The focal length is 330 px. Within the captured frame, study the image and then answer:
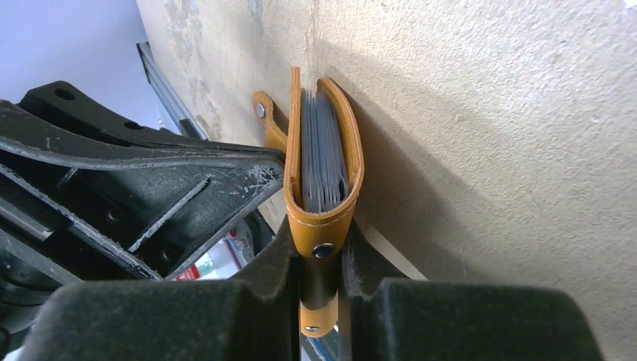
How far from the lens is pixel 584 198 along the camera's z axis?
7.2 centimetres

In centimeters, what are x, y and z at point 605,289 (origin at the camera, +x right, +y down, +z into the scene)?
(6.6, 2.4, 7.6)

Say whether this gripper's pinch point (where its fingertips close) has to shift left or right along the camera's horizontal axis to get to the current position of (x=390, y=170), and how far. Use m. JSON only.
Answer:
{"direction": "right", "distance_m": 0.027}

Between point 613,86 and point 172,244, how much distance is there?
0.547 feet

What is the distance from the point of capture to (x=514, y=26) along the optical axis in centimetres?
7.0

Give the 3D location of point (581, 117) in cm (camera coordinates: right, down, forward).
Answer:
(5.3, -1.4, 6.7)

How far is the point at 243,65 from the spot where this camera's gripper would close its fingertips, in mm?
115

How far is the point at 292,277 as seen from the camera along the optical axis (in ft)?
0.257

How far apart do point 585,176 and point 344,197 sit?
5.7 cm

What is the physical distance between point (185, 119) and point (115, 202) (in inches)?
11.64

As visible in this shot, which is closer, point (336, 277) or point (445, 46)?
point (445, 46)

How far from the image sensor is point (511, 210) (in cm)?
8.8

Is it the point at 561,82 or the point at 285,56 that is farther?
the point at 285,56

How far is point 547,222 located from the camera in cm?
8.1

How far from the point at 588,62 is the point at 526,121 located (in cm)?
1.7

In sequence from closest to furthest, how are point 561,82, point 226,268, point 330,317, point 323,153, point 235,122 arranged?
point 561,82
point 323,153
point 330,317
point 235,122
point 226,268

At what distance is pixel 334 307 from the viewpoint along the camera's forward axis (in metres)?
0.119

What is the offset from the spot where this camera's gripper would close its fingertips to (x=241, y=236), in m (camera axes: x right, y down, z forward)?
(-0.087, 0.039, 0.200)

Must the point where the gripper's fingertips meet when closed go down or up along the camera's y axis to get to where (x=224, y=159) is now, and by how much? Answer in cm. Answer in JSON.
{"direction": "up", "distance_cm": 2.6}

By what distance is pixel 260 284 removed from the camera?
71 mm

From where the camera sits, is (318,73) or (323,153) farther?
(318,73)

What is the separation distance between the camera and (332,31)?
121 millimetres

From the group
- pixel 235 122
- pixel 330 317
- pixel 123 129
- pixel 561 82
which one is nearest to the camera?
pixel 561 82

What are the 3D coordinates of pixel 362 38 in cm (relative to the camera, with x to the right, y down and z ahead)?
(1.3, -5.0, 11.0)

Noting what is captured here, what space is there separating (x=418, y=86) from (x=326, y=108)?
37mm

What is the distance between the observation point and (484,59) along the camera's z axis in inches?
3.09

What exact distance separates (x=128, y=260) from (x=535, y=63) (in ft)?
0.542
